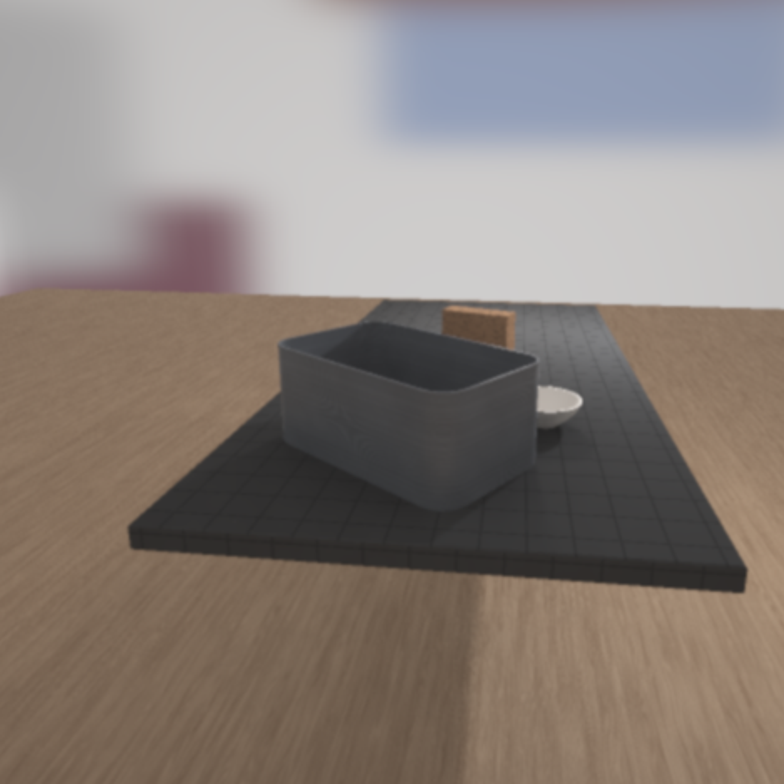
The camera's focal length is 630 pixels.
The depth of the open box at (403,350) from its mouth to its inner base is 13.3 centimetres.
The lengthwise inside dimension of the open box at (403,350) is 31.4 centimetres.
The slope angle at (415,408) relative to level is 90 degrees.
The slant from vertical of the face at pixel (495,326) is 0 degrees.
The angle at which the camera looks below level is 19 degrees.
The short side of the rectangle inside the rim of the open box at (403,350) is 18.8 centimetres.
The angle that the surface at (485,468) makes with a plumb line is 0 degrees.
